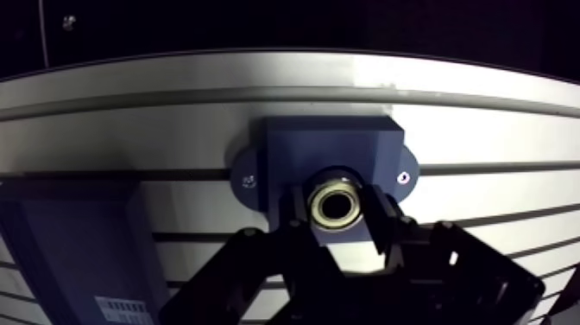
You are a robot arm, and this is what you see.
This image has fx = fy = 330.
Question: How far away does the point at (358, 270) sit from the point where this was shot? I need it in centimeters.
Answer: 24.7 cm or so.

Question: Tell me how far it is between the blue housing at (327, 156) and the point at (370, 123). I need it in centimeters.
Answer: 3.2 cm

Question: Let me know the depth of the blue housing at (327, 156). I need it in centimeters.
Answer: Looks like 17.4 cm.

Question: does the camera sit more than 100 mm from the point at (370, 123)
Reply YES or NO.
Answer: YES

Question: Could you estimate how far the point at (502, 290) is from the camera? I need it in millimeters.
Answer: Looks like 92 mm.

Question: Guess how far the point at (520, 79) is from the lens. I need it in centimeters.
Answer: Close to 18.1 cm.

